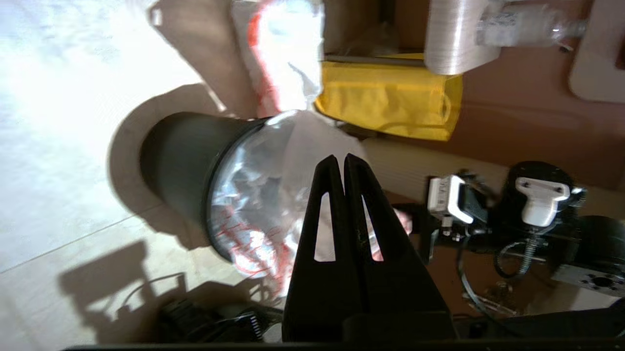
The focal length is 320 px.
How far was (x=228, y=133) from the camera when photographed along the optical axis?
0.46 m

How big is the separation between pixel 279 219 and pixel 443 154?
25.24 inches

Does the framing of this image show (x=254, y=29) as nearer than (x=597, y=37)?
Yes

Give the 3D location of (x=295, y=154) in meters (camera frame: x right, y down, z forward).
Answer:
(-0.021, -0.036, 0.445)

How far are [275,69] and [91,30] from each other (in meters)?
0.31

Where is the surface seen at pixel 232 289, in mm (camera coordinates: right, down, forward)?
(-224, 313, 911)

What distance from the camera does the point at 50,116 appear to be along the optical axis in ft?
1.64

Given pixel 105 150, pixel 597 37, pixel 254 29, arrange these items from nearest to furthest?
1. pixel 254 29
2. pixel 105 150
3. pixel 597 37

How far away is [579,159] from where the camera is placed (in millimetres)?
879

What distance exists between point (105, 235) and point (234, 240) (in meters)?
0.30

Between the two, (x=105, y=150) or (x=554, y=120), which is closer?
(x=105, y=150)

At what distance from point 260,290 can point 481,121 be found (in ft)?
2.91

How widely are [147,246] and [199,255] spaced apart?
0.14 metres

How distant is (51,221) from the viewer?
0.53 meters

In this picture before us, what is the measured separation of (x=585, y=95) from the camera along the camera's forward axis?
2.691ft

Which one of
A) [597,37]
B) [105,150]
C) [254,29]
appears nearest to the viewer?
[254,29]

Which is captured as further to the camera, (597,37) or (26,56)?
(597,37)

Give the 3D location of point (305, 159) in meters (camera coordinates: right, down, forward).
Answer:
(-0.006, -0.029, 0.439)

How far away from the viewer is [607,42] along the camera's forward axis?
0.76 metres

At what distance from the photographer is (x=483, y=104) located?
0.98 m

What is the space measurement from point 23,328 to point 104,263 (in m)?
0.15

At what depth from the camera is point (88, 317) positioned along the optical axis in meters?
0.62

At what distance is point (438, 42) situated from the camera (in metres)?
0.66
